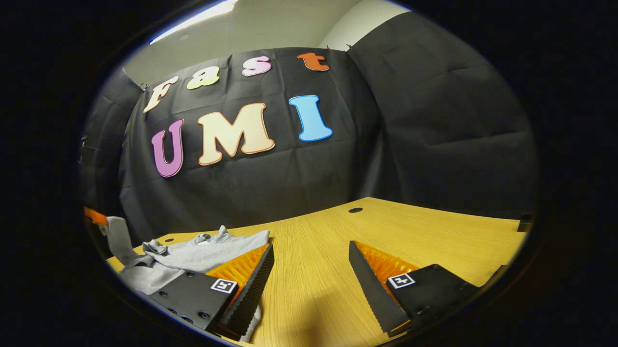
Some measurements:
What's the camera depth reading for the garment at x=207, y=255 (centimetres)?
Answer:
29.9
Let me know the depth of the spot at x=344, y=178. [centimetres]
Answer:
76.2
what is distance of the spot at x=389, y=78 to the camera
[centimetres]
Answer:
64.9
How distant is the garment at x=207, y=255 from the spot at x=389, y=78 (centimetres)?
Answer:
124.5
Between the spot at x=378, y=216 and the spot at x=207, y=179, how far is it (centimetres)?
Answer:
73.8
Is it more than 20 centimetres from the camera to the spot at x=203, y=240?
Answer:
Yes.
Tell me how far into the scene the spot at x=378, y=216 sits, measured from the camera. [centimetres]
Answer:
46.2
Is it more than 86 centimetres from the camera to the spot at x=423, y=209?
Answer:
No.
